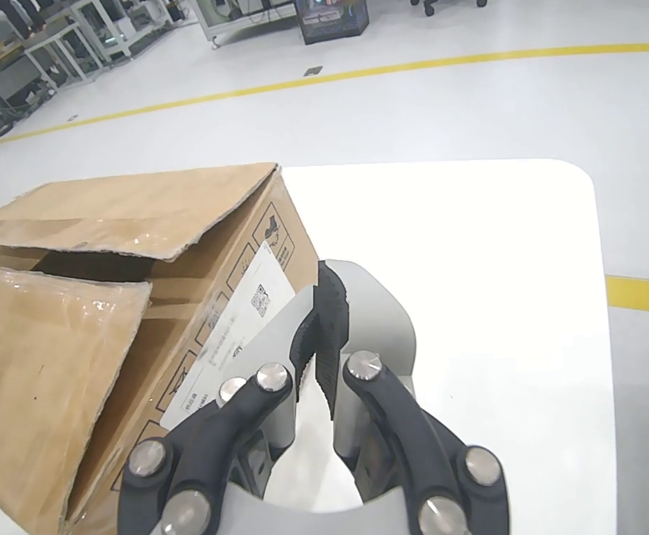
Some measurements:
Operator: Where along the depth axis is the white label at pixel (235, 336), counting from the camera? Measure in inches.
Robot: 7.7 in, roughly.
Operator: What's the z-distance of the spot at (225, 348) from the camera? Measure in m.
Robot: About 0.188 m.
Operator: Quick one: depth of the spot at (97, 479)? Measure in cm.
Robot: The depth is 13.1 cm.
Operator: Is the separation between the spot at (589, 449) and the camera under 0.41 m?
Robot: yes
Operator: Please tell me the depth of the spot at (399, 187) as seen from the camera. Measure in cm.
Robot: 43.9 cm.
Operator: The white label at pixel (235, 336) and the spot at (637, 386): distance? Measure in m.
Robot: I'd say 0.938 m.
